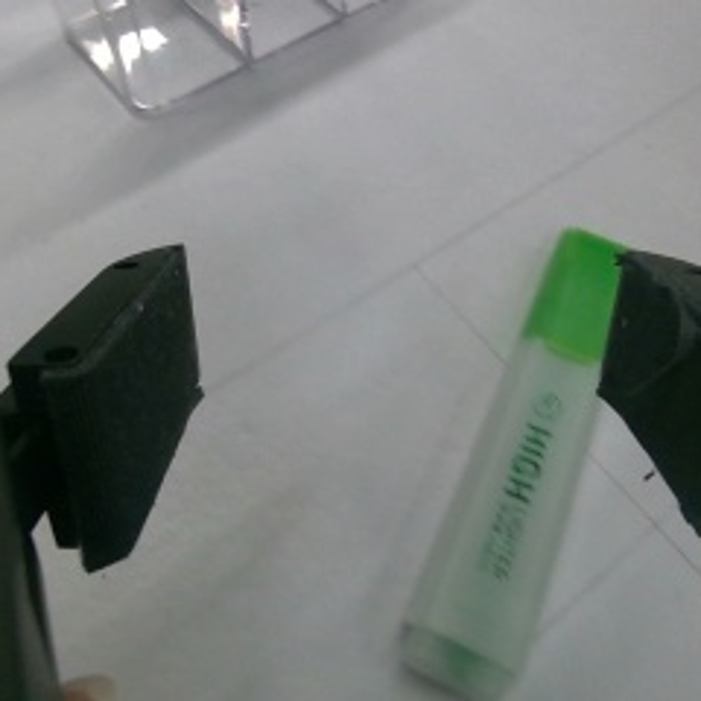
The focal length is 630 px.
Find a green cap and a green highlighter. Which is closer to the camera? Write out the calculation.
Green cap: at (571, 311), depth ≈ 16.4 cm
Green highlighter: at (474, 611), depth ≈ 12.9 cm
Compare the depths: 12.9 < 16.4
Closer: green highlighter
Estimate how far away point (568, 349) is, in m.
0.159
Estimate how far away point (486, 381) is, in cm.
16.9
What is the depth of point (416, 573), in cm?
14.5
